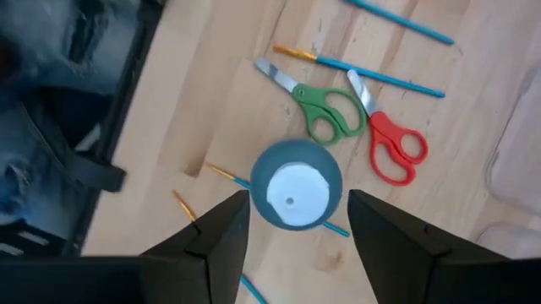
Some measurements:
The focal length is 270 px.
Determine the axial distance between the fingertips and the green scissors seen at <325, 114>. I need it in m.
about 0.164 meters
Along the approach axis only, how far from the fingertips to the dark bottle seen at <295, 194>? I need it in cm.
about 1.0 centimeters
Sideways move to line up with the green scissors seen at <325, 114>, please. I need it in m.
0.041 meters right
